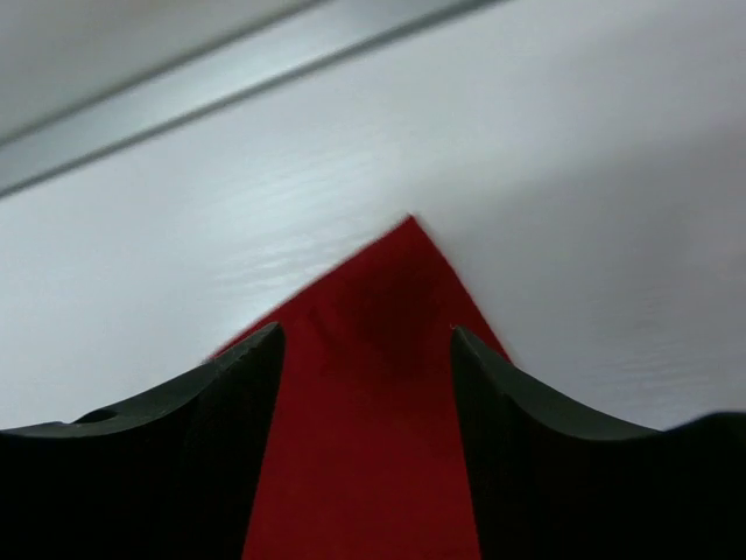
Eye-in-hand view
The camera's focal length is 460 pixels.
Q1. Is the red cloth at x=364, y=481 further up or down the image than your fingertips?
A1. down

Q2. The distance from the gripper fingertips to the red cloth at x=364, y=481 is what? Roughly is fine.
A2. 69 mm

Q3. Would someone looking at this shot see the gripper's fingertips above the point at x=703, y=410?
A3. yes

